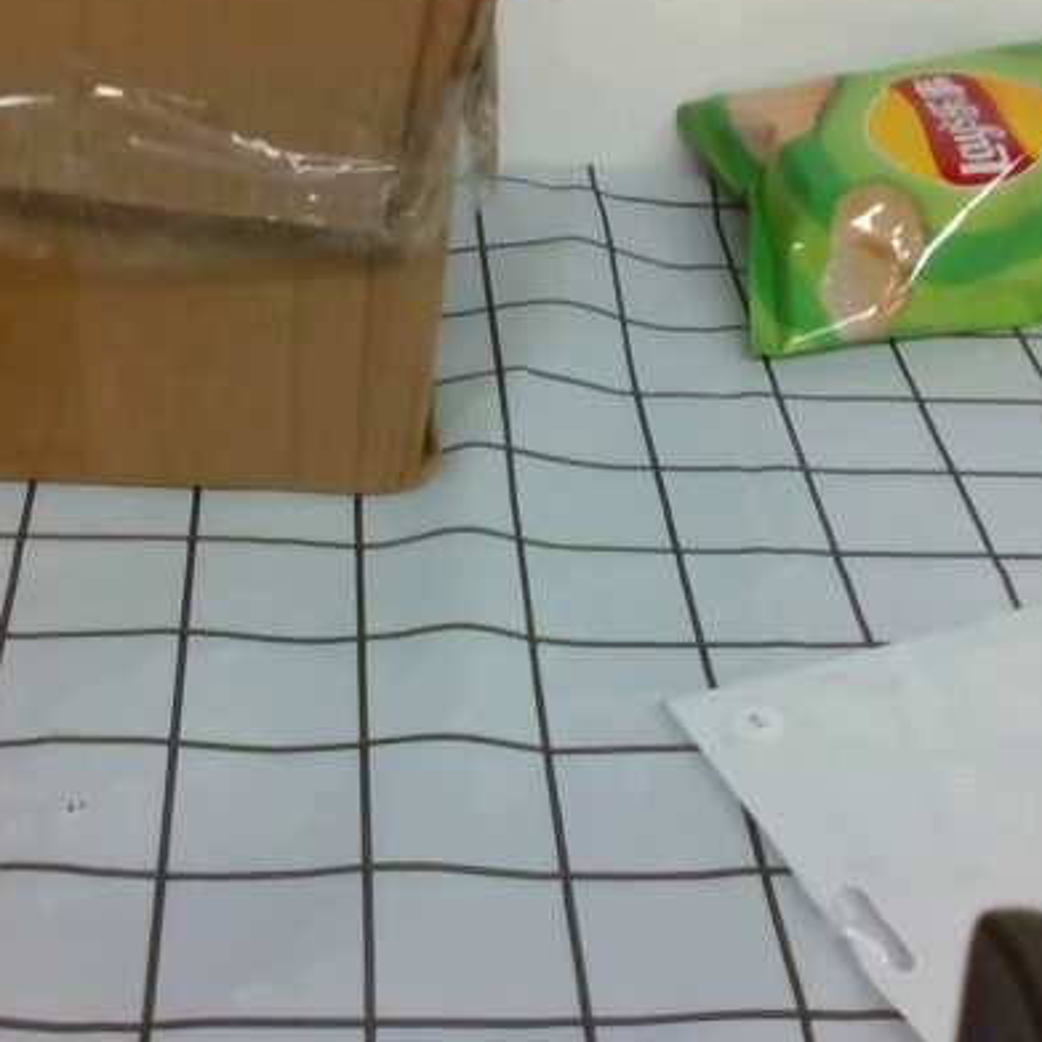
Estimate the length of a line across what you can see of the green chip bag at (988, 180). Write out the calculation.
Actual size ≈ 9.9 cm
Endpoints: (966, 54), (1015, 326)
Size in the image = sqrt((1015 - 966)^2 + (326 - 54)^2) = 276 px
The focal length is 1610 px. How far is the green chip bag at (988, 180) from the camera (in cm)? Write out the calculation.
Distance from the camera = focal length * actual size / size in the image = 1610 * 9.9 / 276 = 57.8 cm
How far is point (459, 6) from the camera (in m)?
0.370
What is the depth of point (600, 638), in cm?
44.8
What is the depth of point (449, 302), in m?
0.557
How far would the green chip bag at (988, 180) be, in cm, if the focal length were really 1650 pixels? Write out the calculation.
Distance from the camera = focal length * actual size / size in the image = 1650 * 9.9 / 276 = 59.2 cm
